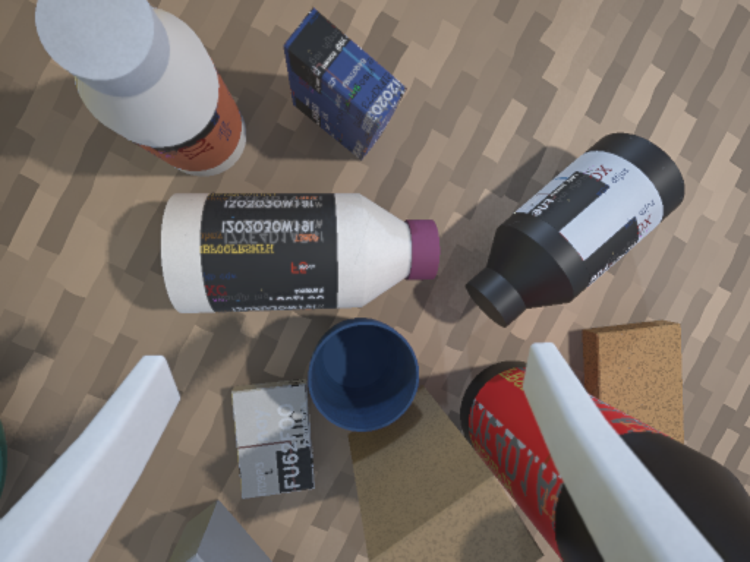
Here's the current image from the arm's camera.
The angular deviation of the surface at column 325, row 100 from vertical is 0 degrees.
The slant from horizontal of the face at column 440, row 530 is 0 degrees.
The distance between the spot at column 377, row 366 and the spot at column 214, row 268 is 10.7 cm.
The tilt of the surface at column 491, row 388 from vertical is 0 degrees.
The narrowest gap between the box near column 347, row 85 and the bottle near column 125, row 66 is 2.7 cm.
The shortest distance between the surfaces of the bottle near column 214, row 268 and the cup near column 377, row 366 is 0.5 cm.
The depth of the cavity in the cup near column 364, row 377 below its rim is 4.2 cm.
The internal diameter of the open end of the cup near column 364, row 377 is 4.9 cm.
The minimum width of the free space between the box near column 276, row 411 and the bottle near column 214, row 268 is 4.5 cm.
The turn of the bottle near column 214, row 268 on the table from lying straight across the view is 1 degree.
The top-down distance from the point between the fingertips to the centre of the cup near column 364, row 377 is 2.8 cm.
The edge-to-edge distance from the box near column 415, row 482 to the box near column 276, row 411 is 2.0 cm.
